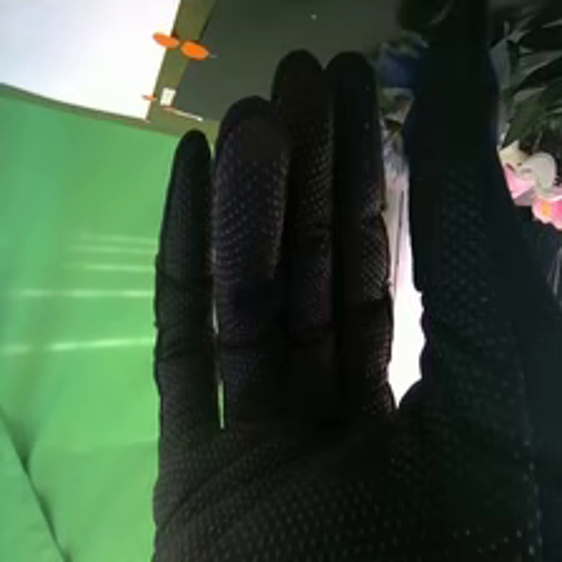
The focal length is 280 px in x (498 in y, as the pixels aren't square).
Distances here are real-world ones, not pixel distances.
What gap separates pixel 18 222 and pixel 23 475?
19.44 inches

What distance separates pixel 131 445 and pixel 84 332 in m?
0.298

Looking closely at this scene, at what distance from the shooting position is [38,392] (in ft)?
3.290

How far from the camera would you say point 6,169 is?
935mm

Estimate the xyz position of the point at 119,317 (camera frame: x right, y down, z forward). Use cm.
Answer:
(-61.8, 8.1, 105.9)

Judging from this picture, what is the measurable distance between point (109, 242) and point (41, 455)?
48.7 centimetres

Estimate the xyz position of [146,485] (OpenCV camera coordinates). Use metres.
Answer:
(-0.551, 0.467, 1.132)

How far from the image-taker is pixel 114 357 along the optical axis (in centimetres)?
105.7

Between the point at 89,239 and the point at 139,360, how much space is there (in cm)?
30.8

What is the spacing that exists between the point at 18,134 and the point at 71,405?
55.3 cm

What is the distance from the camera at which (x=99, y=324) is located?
104.8 cm

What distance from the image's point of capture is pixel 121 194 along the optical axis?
1067mm

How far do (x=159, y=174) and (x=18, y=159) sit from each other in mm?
435

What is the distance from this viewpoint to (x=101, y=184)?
41.26 inches

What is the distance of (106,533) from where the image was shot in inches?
42.59

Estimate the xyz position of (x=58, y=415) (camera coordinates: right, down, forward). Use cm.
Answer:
(-82.1, 28.0, 102.6)

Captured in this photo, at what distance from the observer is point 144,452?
1116 mm

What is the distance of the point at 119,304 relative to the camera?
1058 millimetres
